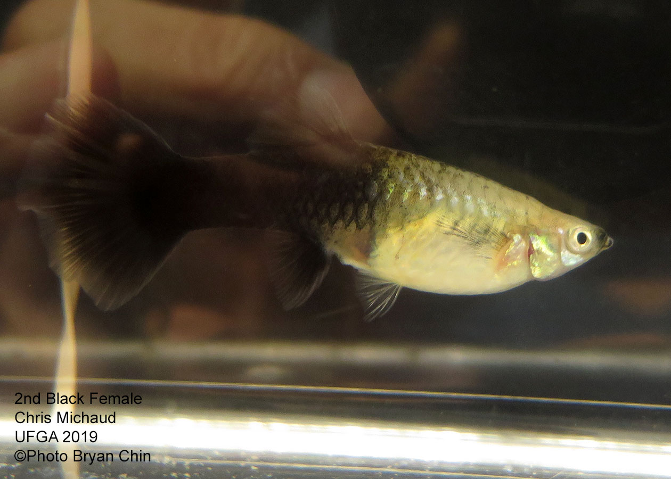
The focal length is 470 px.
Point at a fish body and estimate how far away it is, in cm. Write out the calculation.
Location: (291, 200)
Opposite edges: (25, 184), (608, 245)
Size in the image = √((608 − 25)² + (245 − 184)²) = 586 px
True size ≈ 5.2 cm
Depth = focal length × true size / size in the image = 470 × 5.2 / 586 = 4.2 cm
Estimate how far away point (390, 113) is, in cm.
5.1
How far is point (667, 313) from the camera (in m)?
0.057
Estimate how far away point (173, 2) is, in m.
0.050
